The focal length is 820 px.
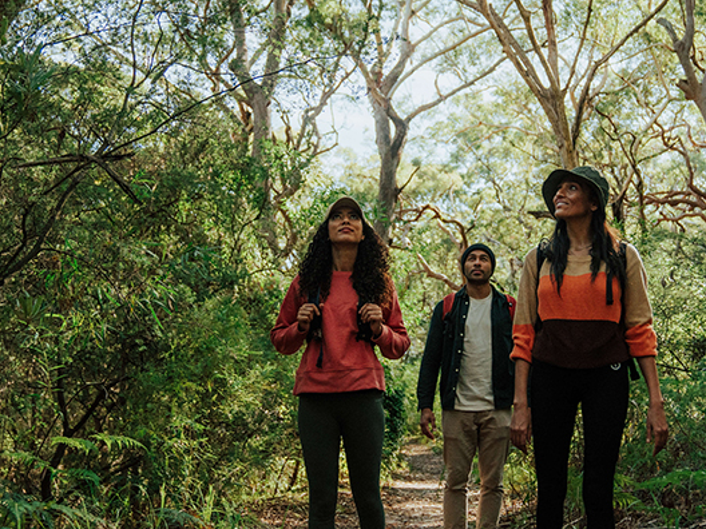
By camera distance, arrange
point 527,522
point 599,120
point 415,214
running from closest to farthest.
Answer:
point 527,522 < point 599,120 < point 415,214

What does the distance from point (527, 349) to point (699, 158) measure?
22703 mm

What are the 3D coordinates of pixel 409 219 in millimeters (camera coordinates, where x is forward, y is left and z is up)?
(23630, -1662, 1295)

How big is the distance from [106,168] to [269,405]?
9.94ft

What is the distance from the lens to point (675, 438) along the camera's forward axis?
4957 mm

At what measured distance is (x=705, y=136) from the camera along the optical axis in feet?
74.5

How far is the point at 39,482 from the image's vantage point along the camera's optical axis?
4.75 meters

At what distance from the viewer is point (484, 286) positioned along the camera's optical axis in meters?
5.14

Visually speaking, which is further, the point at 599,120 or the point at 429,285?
the point at 429,285

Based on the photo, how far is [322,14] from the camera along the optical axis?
38.8 ft

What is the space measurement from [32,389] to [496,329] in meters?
2.57

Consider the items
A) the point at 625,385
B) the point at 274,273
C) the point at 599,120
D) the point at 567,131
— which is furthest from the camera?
the point at 599,120

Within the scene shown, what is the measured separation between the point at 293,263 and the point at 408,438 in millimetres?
8605

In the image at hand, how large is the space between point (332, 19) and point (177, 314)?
27.0 ft

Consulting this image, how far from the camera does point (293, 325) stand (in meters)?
3.82

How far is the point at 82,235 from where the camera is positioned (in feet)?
14.6

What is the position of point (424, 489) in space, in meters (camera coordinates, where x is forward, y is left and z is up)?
(10.65, -0.94, -2.88)

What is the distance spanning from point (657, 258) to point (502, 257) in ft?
60.9

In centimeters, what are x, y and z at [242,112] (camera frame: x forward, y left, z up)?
(1365, 177, 249)

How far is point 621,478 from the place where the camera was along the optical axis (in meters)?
4.72

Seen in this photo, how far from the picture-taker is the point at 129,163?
5.25 m

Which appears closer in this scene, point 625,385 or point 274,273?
point 625,385

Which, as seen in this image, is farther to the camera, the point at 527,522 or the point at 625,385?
the point at 527,522
